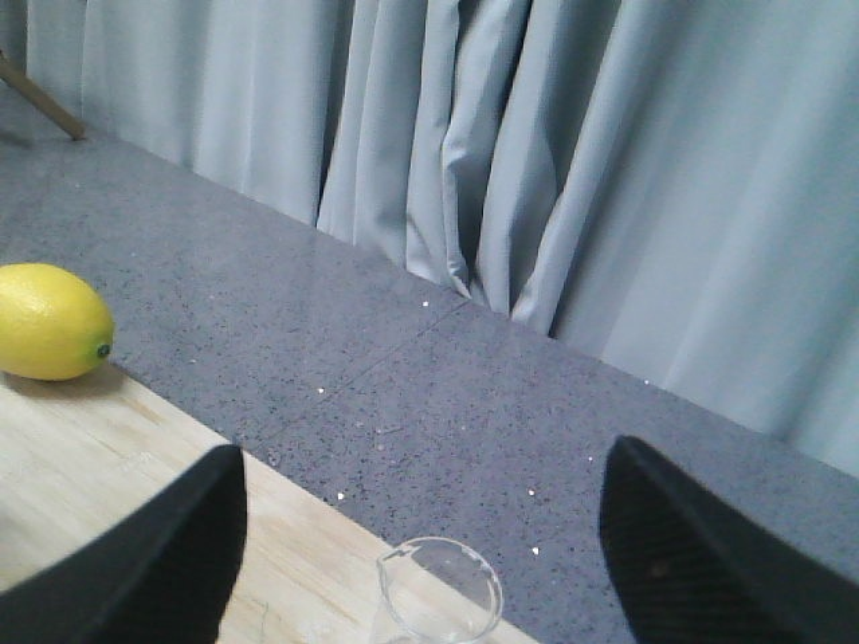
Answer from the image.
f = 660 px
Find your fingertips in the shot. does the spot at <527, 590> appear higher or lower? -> The spot at <527, 590> is lower in the shot.
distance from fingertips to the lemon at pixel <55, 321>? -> It's 0.327 meters.
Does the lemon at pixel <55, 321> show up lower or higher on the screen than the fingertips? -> The lemon at pixel <55, 321> is higher in the frame.
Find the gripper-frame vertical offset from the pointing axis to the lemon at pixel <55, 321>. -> You'd move 0.065 meters down.
